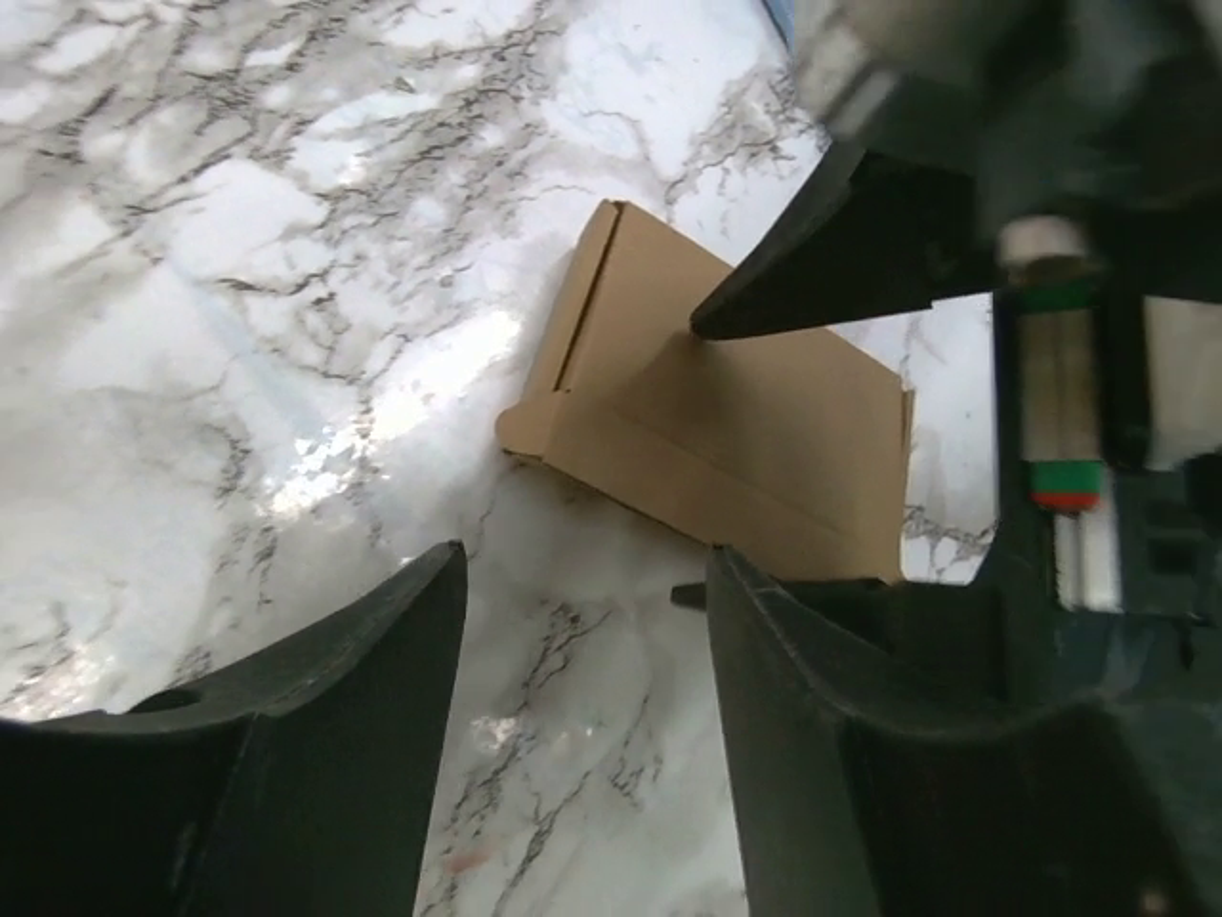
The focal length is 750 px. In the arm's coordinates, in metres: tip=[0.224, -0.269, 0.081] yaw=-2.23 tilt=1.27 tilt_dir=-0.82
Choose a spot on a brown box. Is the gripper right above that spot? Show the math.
Brown box: pixel (766, 447)
Going straight down, the gripper lands at: (481, 612)
Error right in the picture ≈ 0.075 m
Error up in the picture ≈ 0.049 m
Picture right, in the arm's axes = (cos(yaw), sin(yaw)) = (cos(-2.23), sin(-2.23)) = (-0.612, -0.790)
Picture up, in the arm's axes = (-sin(yaw), cos(yaw)) = (0.790, -0.612)
Move = error right * picture right + error up * picture up = 0.075 * (-0.612, -0.790) + 0.049 * (0.790, -0.612) = (-0.007, -0.089) m
Goal = tip + move = (0.224, -0.269) + (-0.007, -0.089) = (0.217, -0.358) m
Distance to move = sqrt((-0.007)^2 + (-0.089)^2) = 0.089 m
Lined up (within 0.02 m)? 0.089 >= 0.02, so no
